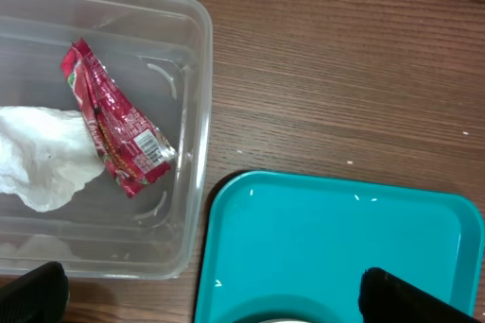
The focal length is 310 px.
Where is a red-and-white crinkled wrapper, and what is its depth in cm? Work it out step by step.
Location: (136, 154)
Endpoints: (62, 62), (156, 179)
Apparent size = √((156 − 62)² + (179 − 62)²) = 150 px
True size ≈ 13.3 cm
Distance = focal length × true size / apparent size = 310 × 13.3 / 150 = 27.5 cm
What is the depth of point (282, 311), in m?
0.321
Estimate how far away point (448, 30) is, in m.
0.332
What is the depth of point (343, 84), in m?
0.321
